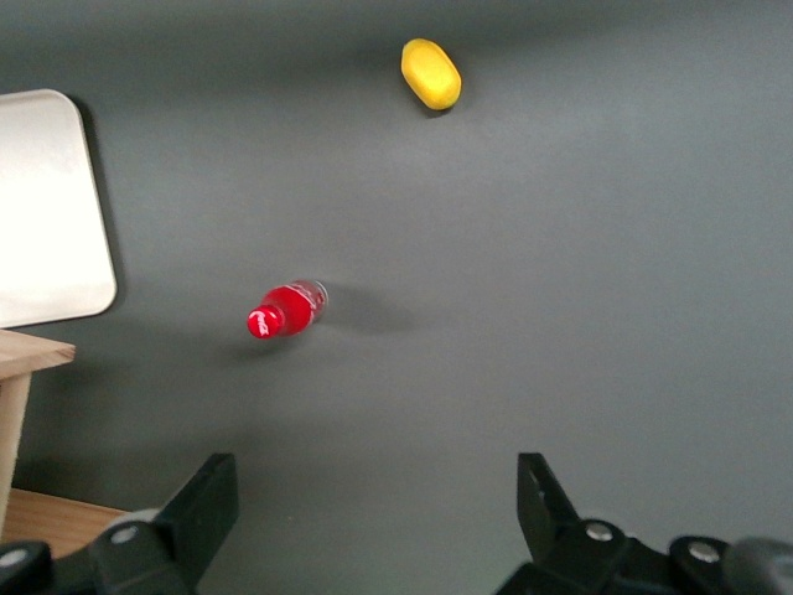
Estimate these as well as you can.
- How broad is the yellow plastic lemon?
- approximately 5.2 centimetres
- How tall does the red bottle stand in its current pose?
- approximately 18.7 centimetres
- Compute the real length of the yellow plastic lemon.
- approximately 8.4 centimetres
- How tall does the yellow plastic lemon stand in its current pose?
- approximately 3.9 centimetres
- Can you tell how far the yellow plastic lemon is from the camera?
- approximately 53.3 centimetres
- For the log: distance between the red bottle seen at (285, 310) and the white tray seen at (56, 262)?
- approximately 35.9 centimetres
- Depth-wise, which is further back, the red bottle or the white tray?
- the white tray
